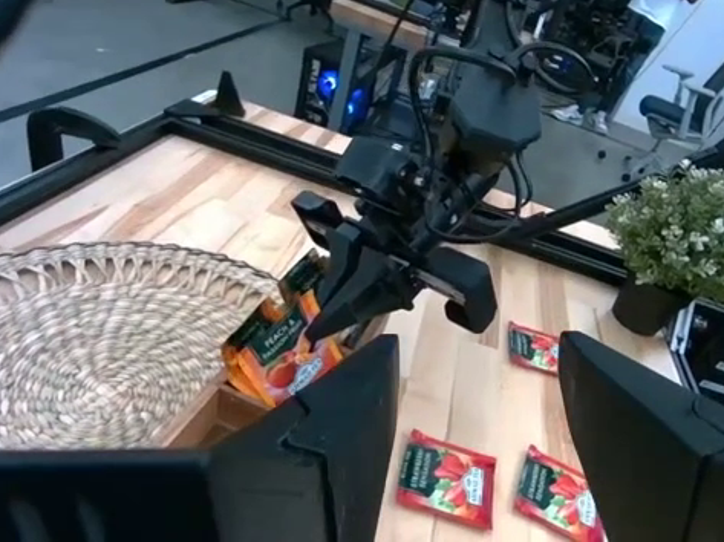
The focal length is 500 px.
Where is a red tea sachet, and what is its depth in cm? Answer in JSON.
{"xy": [446, 472], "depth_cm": 39.0}
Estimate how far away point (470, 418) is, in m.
0.447
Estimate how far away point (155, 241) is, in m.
0.500
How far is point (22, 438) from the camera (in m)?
0.312
